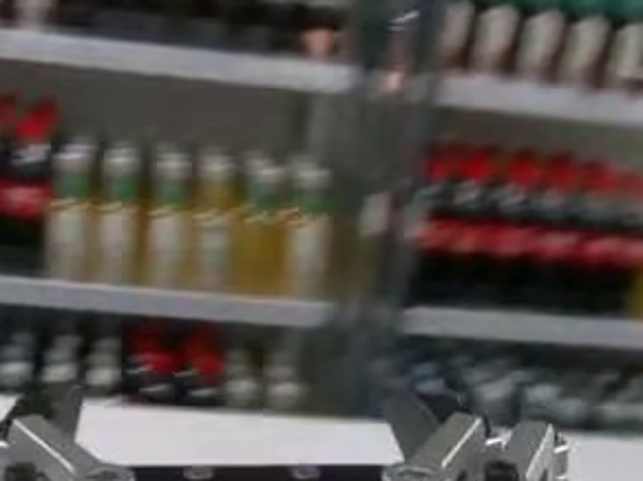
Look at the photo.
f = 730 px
1. I want to know how far the point at (460, 237) is from the camera. Report lengths in m. Tell me briefly.
Roughly 1.199 meters.
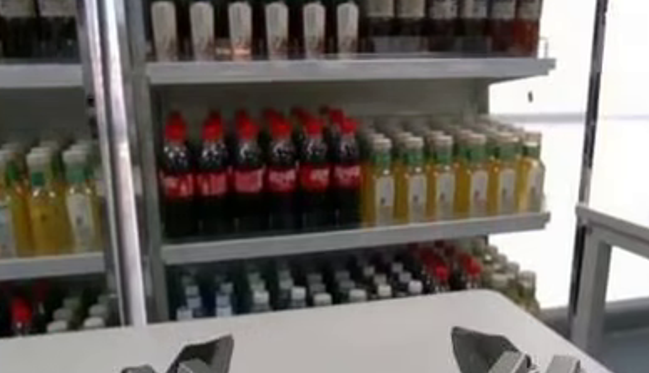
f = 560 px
2. I want to know how far the point at (398, 99) is from the camera. Report lengths in m. Tell me briefly.
Roughly 1.553 meters.
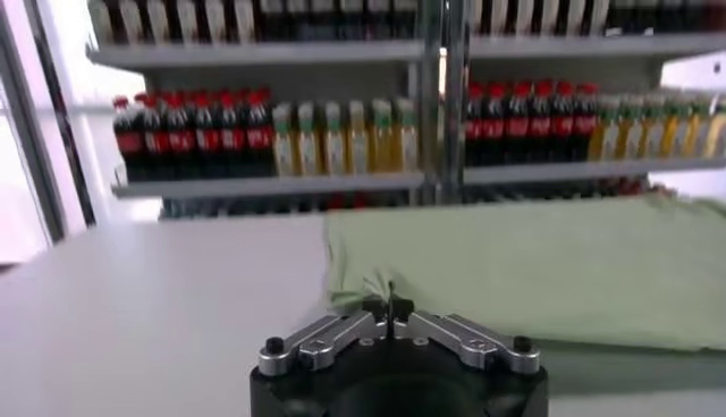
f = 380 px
3. I want to know how far the point at (60, 396) is from the camera. Report lengths in m. Tell me briefly.
Roughly 0.253 meters.
